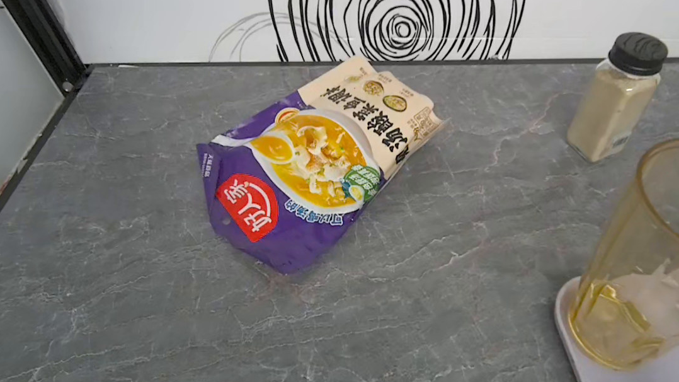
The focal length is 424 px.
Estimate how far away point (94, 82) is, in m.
0.504
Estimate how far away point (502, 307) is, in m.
0.329
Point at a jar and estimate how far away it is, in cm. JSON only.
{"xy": [617, 104], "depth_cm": 37.3}
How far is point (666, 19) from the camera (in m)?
0.535
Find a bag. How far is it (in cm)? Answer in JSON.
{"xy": [305, 170], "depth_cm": 39.5}
